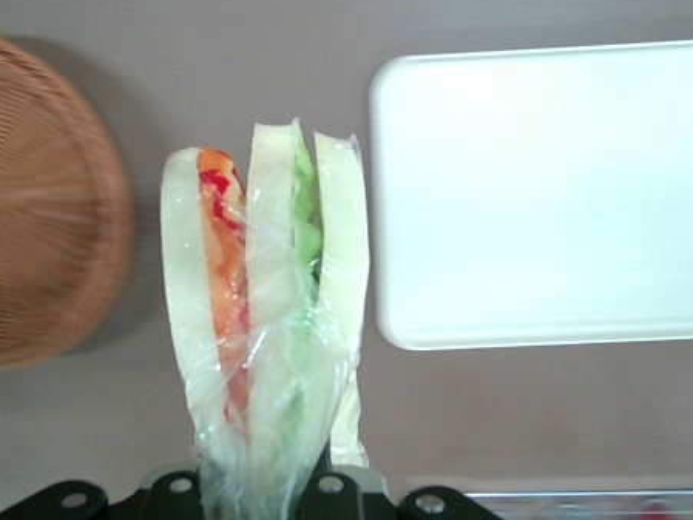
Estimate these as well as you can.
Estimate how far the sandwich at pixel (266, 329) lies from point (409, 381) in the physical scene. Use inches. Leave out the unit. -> 18.5
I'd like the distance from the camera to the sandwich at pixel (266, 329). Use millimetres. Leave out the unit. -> 136
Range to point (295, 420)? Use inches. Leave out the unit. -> 5.0
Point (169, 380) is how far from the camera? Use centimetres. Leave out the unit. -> 58.7
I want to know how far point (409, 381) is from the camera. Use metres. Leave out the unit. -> 0.587
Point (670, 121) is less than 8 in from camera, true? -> No.
